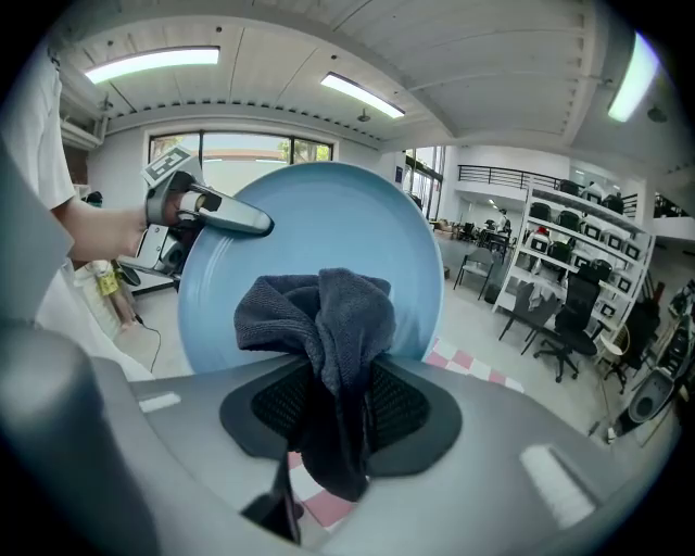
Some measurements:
Query: What is the depth value of the bunched dark-grey terry cloth @ column 324, row 325 (centimetres)? Leave out the unit.
Result: 9.6
Query: What is the depth value of the surface at column 249, row 269 (centimetres)? Leave out the unit.
Result: 15.7
Query: What is the depth value of the surface at column 234, row 273 (centimetres)? Leave out the unit.
Result: 15.5
Query: What is the depth value of the surface at column 335, row 158 (centimetres)? Leave out the unit.
Result: 315.2
Query: What is the depth value of the surface at column 369, row 352 (centimetres)? Leave out the unit.
Result: 9.4
Query: What is the depth value of the surface at column 287, row 160 (centimetres)? Leave out the unit.
Result: 281.3
Query: In this picture, how far from the camera is the surface at column 477, row 155 (centimetres)? Leave out the unit.
Result: 382.4
Query: What's the distance to the surface at column 330, row 344 from the camera position (centimetres)? Leave out the unit.
Result: 9.2
